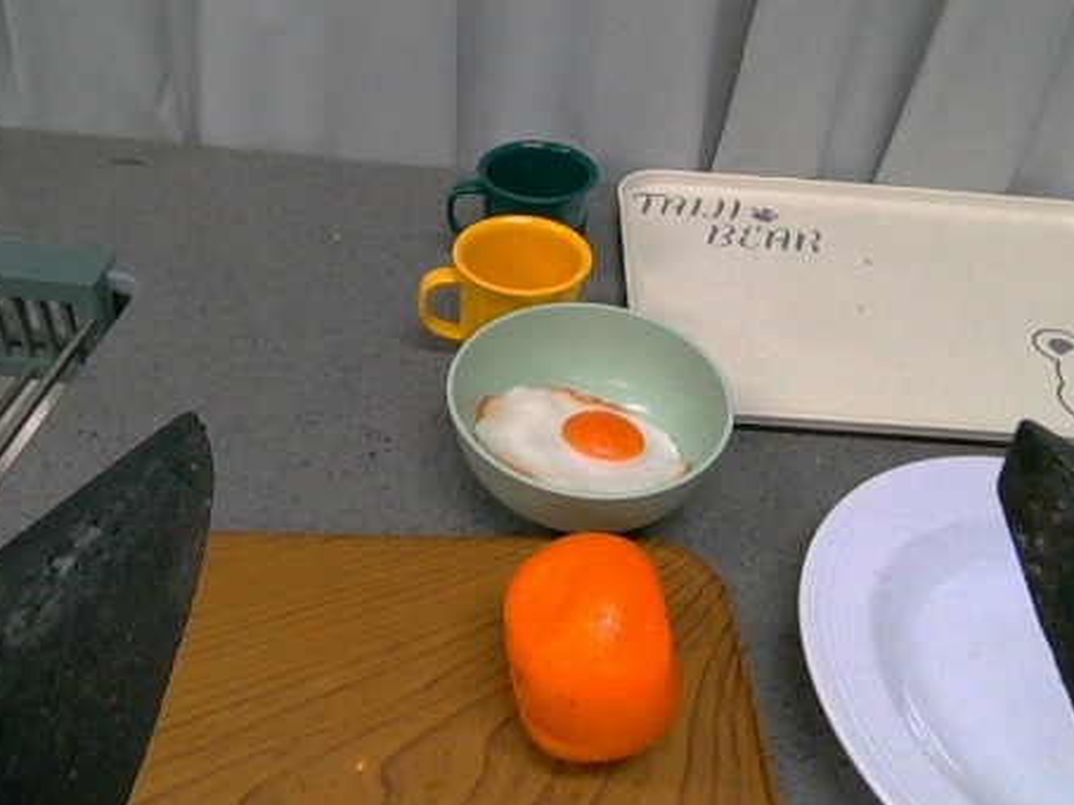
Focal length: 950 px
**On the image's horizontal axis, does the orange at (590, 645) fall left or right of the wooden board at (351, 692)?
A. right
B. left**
A

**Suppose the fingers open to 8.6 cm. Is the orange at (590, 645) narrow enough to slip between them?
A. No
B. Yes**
B

